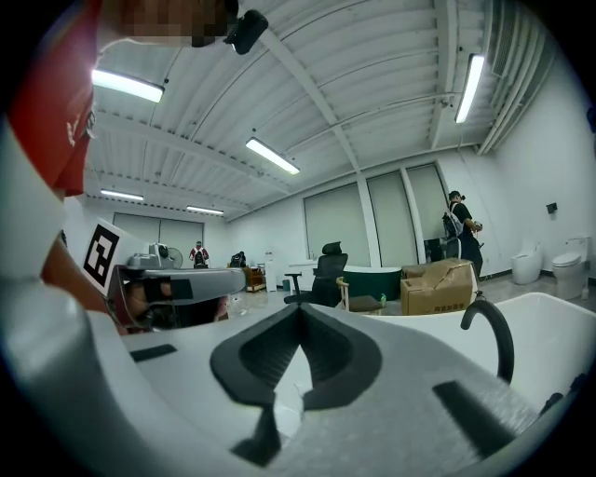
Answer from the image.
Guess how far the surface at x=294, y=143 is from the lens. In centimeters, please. 256.8 centimeters
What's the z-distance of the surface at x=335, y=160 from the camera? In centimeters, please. 325.6 centimeters
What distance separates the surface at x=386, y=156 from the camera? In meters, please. 2.924 meters
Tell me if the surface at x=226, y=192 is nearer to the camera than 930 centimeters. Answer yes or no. yes
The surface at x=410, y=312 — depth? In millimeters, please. 1345 millimeters
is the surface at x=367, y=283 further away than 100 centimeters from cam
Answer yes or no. yes
